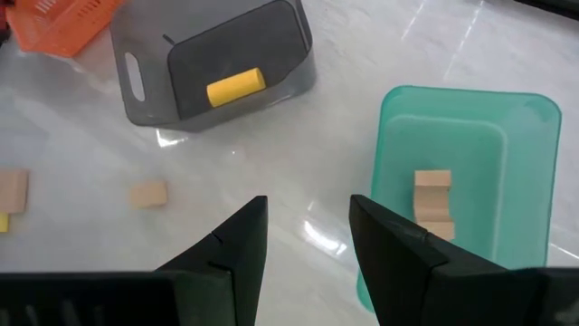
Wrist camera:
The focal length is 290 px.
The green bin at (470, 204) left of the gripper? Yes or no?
no
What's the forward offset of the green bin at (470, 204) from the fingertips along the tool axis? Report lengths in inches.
5.9
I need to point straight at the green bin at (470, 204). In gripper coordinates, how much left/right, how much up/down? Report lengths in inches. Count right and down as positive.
6.5, 3.2
